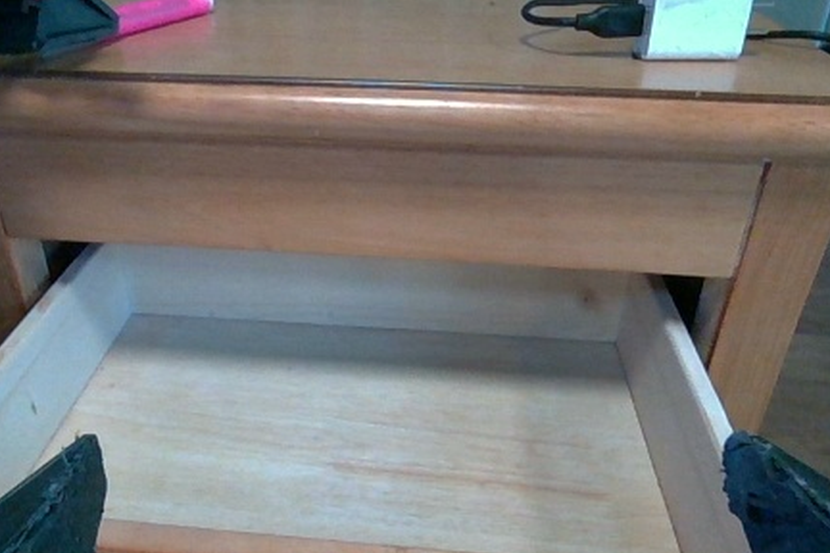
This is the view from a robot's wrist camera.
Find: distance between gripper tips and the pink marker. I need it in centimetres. 40.3 centimeters away.
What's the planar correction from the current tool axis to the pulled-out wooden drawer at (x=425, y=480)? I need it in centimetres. Go 3.4 centimeters to the right and 22.1 centimeters down.
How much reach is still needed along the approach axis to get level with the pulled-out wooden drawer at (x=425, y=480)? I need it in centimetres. 22.0 centimeters from the fingertips.
